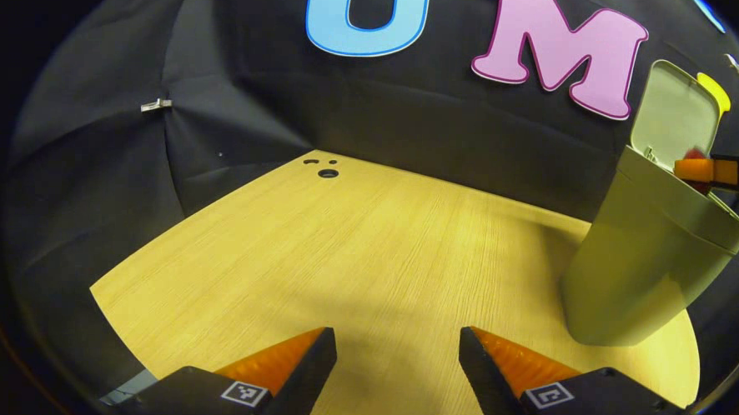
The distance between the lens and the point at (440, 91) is 50.8 centimeters.
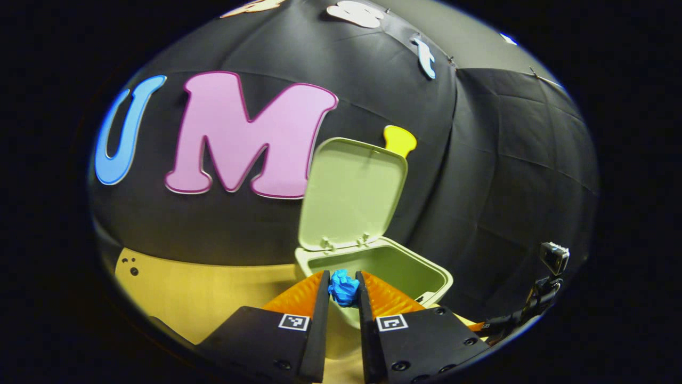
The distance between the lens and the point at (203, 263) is 35.8 centimeters.
